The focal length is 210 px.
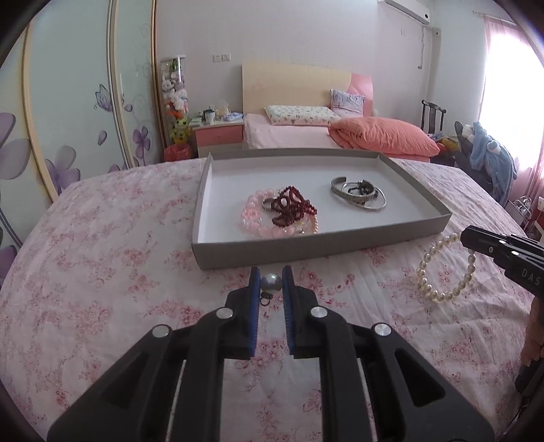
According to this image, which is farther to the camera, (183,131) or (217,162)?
(183,131)

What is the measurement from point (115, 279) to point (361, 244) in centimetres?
25.6

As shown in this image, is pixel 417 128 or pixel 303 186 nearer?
pixel 303 186

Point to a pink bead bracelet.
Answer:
(253, 213)

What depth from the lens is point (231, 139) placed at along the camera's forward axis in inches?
70.51

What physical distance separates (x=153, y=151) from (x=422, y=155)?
2.221 m

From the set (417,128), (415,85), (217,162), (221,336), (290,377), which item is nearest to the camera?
(221,336)

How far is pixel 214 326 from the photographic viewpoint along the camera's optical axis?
65 millimetres

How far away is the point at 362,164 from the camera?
1.198ft

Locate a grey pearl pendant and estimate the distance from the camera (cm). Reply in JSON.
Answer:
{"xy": [271, 284], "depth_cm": 11.5}

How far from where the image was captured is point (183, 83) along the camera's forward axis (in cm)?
151.8

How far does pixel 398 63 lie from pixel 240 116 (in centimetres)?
216.9

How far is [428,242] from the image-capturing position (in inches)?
8.49

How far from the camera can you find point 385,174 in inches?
13.72

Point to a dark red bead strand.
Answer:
(292,204)

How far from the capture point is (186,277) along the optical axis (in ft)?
0.583

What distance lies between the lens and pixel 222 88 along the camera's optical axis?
176.2 cm

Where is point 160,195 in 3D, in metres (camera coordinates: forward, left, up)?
(0.283, 0.166, 0.039)

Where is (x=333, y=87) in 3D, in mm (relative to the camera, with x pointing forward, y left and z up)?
(1843, -667, 1450)

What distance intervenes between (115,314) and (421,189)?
1.399ft

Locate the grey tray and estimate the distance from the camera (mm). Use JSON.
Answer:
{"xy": [323, 247], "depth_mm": 188}
